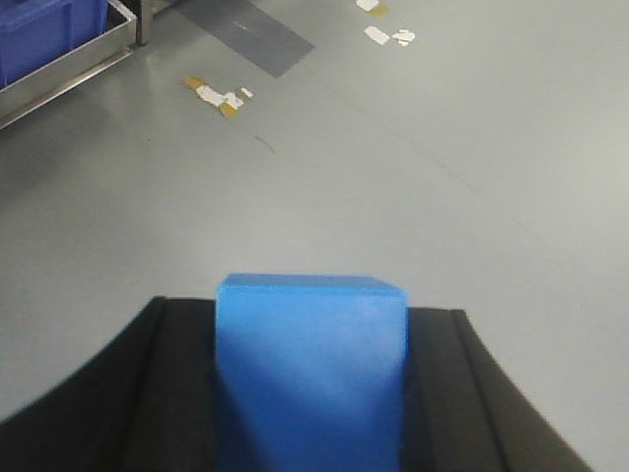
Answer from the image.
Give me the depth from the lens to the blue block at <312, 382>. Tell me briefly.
Maybe 0.4 feet.

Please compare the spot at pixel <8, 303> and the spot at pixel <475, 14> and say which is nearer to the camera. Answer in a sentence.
The spot at pixel <8, 303> is closer to the camera.

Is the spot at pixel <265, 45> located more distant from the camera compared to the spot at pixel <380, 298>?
Yes

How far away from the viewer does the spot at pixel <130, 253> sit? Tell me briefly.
Estimated at 3.9 feet.

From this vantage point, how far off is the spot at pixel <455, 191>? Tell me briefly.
Roughly 4.7 feet from the viewpoint.

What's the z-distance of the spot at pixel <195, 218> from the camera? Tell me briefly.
Roughly 4.0 feet.

